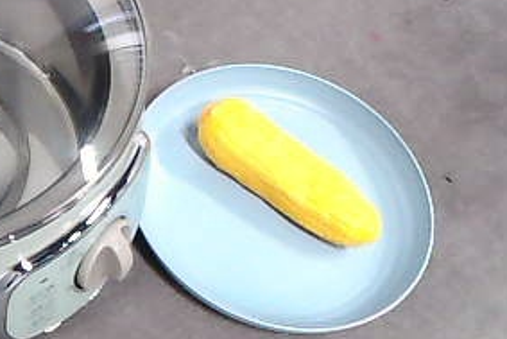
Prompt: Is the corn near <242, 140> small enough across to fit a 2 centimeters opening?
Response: no

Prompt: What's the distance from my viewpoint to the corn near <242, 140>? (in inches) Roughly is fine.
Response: 20 inches

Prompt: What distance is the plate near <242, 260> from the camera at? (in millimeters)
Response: 497 millimeters

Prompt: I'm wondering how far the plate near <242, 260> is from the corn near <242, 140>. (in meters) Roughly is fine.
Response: 0.08 meters

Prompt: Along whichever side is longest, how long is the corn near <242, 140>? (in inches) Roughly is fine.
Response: 5 inches

